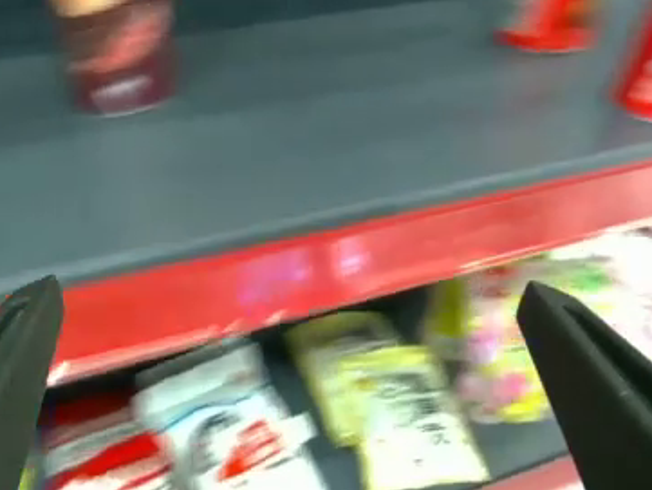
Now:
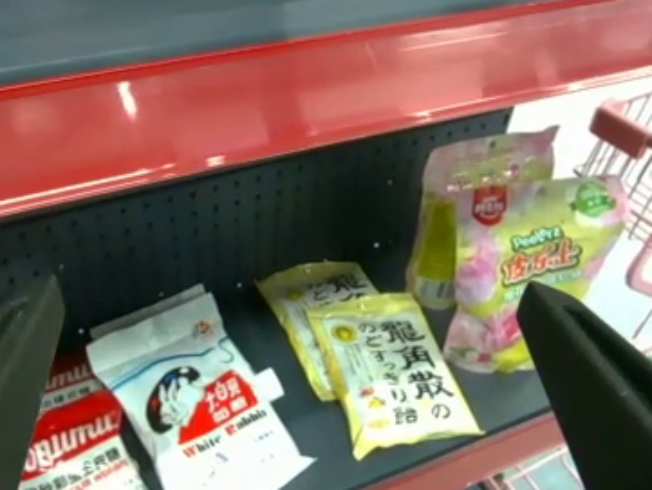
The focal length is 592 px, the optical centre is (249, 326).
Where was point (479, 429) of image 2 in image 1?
[486, 475]
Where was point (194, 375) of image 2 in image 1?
[228, 421]
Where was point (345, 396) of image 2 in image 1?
[363, 443]
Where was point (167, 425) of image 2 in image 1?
[205, 466]
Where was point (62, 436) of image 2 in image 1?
[114, 474]
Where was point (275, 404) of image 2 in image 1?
[305, 445]
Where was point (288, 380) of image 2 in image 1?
[314, 425]
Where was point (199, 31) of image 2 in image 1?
[262, 221]
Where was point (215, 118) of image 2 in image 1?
[272, 284]
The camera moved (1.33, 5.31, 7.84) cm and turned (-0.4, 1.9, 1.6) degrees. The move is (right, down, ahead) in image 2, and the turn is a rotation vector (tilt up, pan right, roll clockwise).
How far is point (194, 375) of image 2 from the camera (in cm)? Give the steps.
In image 1: (228, 421)
Lens distortion: small
Corrected for the turn = (228, 421) rotated by (0.4, -1.9, -1.6) degrees = (211, 418)
Shift in y = 418 - 375 = 43 px
Pixels from centre = 418 - 326 = 92 px
Depth = (focal length × move down - pixels from centre × move ahead) / shift = (592 × 5.31 - 92 × 7.84) / 43 = (3143.52 - 721.28) / 43 = 2422.24 / 43 = 56.3 cm
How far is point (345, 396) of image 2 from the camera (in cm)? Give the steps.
In image 1: (363, 443)
Lens distortion: small
Corrected for the turn = (363, 443) rotated by (0.4, -1.9, -1.6) degrees = (346, 435)
Shift in y = 435 - 396 = 39 px
Pixels from centre = 435 - 326 = 109 px
Depth = (focal length × move down - pixels from centre × move ahead) / shift = (592 × 5.31 - 109 × 7.84) / 39 = (3143.52 - 854.56) / 39 = 2288.96 / 39 = 58.7 cm
